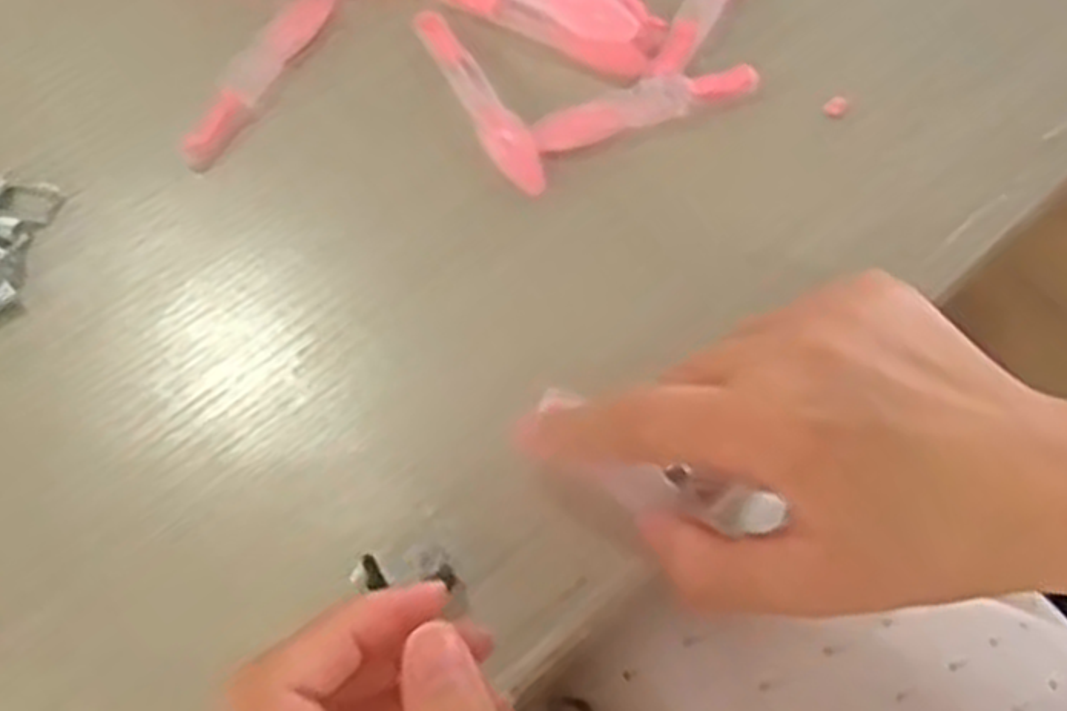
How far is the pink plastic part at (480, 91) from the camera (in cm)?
39.8
